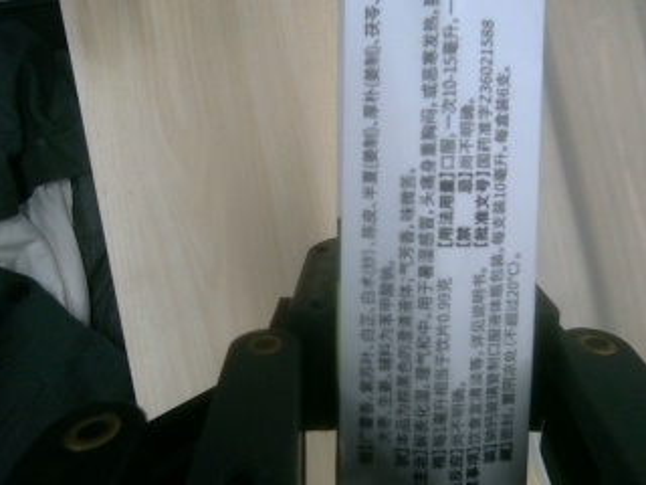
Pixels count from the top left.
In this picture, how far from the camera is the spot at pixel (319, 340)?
3.1 inches

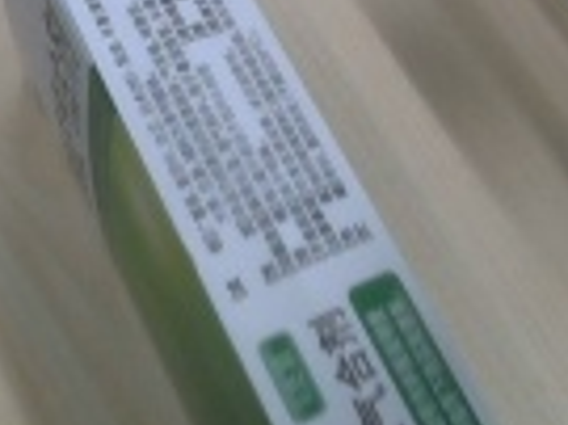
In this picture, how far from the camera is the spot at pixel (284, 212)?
5.0 inches

